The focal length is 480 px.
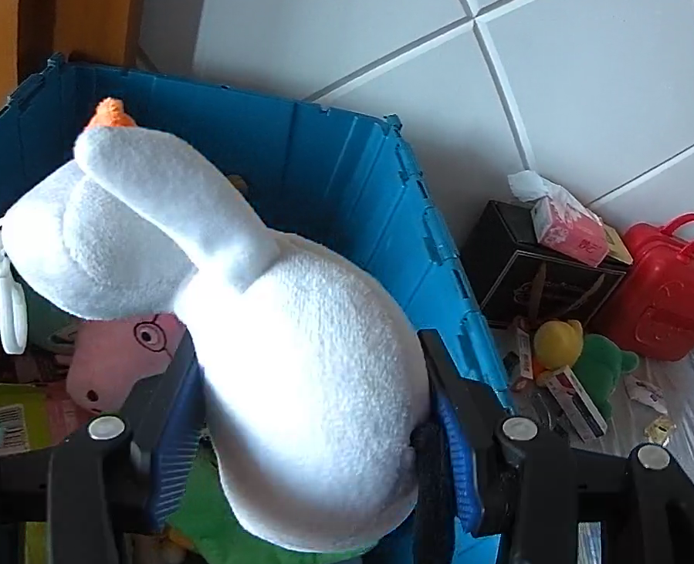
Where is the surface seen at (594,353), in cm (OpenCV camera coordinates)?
(39.1, 12.3, 67.6)

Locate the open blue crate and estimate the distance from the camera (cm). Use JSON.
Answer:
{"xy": [372, 189], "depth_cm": 50.5}

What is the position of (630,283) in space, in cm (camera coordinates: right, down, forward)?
(51.0, 1.9, 74.8)

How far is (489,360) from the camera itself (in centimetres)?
28.6

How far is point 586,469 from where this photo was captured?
0.248ft

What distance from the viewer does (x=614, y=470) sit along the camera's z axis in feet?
0.246

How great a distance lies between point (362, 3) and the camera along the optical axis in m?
0.524

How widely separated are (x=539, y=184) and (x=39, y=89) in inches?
26.39

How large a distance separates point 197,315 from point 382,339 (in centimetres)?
3.9

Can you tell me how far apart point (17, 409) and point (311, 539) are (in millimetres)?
261

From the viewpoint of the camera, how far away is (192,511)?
24.7 centimetres

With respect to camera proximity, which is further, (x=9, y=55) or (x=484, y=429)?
(x=9, y=55)

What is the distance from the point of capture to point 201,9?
19.63 inches

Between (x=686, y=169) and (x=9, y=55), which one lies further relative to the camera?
(x=686, y=169)

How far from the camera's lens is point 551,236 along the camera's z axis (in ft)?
2.137

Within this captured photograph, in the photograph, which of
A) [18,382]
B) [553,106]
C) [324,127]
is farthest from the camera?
[553,106]

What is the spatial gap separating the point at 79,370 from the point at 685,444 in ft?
3.171

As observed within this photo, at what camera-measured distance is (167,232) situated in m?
0.091

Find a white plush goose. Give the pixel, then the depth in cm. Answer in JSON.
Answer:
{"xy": [295, 359], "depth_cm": 9.1}
